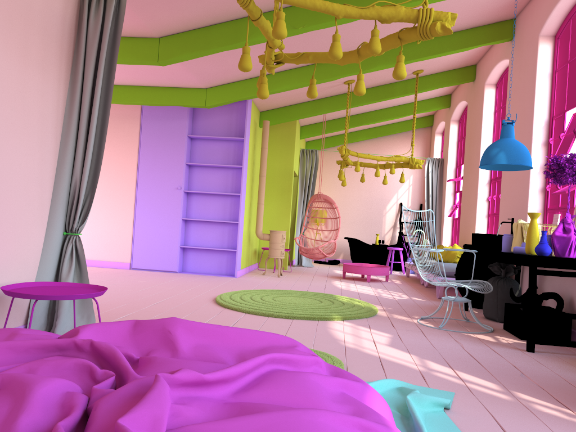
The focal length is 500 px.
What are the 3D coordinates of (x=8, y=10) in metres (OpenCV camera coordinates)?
(-1.75, -1.32, 3.12)

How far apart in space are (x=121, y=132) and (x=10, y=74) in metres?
5.52

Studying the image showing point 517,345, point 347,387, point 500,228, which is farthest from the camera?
point 500,228

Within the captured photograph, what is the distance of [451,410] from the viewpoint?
8.76ft

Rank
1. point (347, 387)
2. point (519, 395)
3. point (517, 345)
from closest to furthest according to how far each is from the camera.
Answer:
1. point (347, 387)
2. point (519, 395)
3. point (517, 345)

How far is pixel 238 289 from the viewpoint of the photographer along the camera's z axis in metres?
6.86

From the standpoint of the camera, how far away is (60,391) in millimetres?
1454

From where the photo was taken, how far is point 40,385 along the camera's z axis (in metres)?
1.40

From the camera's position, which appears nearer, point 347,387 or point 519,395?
point 347,387

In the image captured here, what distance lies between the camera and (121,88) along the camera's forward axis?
25.4ft

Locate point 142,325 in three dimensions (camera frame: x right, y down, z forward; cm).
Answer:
(-61, 44, 211)

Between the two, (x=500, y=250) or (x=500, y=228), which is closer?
(x=500, y=250)

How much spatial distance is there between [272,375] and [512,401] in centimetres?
184

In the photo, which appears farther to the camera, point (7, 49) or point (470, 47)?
point (470, 47)

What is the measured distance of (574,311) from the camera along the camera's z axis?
4871mm

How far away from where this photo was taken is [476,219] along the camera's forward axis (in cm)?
856

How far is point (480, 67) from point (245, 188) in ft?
15.5

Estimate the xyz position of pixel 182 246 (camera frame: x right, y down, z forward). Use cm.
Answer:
(-178, 41, 844)

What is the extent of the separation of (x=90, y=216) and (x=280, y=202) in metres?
3.77

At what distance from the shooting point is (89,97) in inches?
150

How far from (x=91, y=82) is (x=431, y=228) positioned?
908 cm

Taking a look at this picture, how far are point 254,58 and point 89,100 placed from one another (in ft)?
11.1

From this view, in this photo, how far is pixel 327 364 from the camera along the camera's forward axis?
92.3 inches
